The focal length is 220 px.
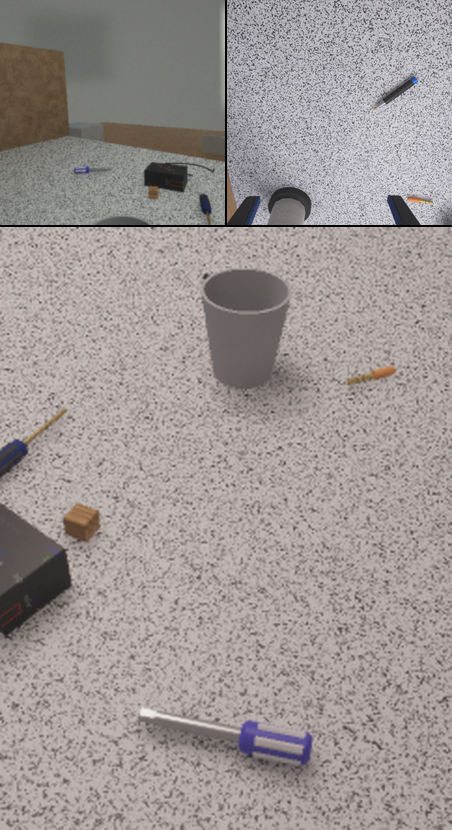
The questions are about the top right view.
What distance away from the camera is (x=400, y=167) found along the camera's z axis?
44.2 centimetres

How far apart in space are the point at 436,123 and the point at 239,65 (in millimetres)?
356

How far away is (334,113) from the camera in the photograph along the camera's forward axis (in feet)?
1.296

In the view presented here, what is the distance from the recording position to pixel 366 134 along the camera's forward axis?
1.354 feet

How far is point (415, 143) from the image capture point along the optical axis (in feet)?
1.379

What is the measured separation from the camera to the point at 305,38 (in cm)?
34.4

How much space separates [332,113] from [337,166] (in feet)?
0.377

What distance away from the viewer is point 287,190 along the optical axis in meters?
0.454

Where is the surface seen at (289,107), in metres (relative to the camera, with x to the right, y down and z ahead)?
(-0.090, -0.009, 0.391)

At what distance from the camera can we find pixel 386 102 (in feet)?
1.229

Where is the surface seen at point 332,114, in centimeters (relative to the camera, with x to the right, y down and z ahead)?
(-1.2, 0.4, 39.6)

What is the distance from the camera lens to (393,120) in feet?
1.315

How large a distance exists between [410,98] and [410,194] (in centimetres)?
21.6

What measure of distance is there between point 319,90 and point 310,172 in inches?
6.91

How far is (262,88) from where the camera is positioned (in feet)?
1.236

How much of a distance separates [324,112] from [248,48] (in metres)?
0.163

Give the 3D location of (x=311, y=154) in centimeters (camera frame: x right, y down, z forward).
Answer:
(-5.4, 8.2, 43.0)
